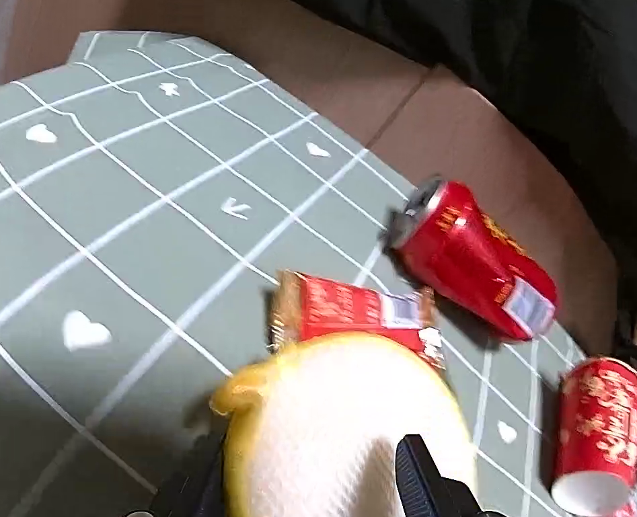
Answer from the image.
So how far away from us is the red snack wrapper in this picture?
6.4 in

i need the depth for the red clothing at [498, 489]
red clothing not found

Which one's further back, the red can at [480, 263] or point [17, 324]?
the red can at [480, 263]

Depth estimate for point [394, 166], please.
13.0 in

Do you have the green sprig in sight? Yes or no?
no

At what distance from the camera does point [204, 91] appear?
10.0 in

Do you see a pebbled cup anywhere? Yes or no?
no

Range to the red paper cup?
7.0 in

